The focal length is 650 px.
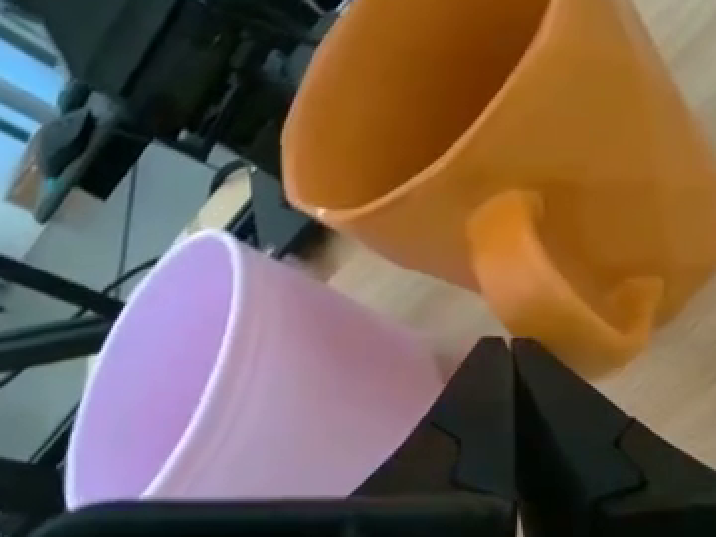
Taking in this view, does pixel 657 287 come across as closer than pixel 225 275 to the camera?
Yes

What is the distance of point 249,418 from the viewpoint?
16.7 centimetres

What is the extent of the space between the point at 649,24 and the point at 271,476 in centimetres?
20.3

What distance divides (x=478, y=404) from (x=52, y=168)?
897 millimetres

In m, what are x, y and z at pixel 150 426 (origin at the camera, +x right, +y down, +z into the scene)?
(-0.066, 0.051, 0.223)

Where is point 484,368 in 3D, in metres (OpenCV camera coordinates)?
(0.018, 0.014, 0.091)

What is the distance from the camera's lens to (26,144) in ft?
17.276

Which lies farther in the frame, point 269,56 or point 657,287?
point 269,56

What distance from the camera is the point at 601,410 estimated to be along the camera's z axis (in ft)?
0.245

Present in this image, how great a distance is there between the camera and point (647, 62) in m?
0.130

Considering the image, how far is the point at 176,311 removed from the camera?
227mm

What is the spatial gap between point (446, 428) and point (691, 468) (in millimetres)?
26

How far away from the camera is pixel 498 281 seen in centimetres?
12.0

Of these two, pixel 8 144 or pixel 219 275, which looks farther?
pixel 8 144

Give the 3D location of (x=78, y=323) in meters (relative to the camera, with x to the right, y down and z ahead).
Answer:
(-0.187, 0.037, 0.474)

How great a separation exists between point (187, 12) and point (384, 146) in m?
0.224

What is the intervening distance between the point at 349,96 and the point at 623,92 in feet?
0.276

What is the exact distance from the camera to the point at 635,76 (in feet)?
0.406

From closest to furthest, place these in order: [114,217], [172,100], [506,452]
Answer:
[506,452] → [172,100] → [114,217]

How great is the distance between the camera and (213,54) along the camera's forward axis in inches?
14.73

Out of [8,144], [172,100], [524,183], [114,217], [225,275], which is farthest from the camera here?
[8,144]

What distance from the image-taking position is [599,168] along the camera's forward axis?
0.414 feet

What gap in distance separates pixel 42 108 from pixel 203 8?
5.537 m
